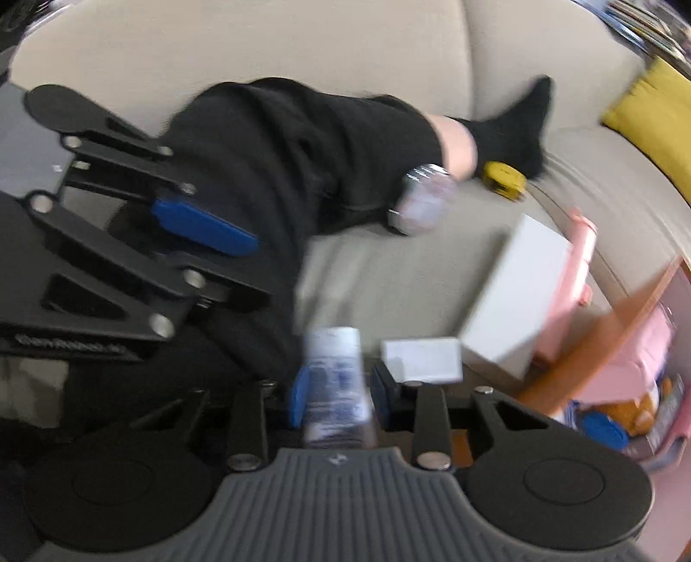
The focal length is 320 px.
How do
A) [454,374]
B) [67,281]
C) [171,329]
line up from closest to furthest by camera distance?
[67,281]
[171,329]
[454,374]

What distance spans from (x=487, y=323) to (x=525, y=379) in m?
0.056

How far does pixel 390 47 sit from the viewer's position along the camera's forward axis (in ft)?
0.919

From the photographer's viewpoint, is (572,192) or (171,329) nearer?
(171,329)

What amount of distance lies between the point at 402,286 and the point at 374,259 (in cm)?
3.7

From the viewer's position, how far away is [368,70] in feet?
0.941

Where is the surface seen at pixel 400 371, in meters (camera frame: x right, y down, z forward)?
(0.042, 0.054, 0.216)

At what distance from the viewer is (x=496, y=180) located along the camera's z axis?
0.338 m

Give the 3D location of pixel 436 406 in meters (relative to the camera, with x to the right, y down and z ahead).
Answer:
(0.026, 0.030, 0.080)

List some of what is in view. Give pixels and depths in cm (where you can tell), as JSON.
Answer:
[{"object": "small printed packet", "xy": [335, 384]}, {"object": "sofa", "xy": [389, 259], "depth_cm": 29.5}]

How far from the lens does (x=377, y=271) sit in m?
0.289

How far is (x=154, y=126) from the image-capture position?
0.234m

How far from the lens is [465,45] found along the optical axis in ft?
1.027

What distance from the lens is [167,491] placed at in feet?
0.144

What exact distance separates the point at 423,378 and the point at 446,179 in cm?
17.3

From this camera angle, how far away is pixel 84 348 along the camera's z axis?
0.068 metres

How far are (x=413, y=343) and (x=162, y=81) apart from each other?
0.306 metres

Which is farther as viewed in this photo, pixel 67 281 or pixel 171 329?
pixel 171 329
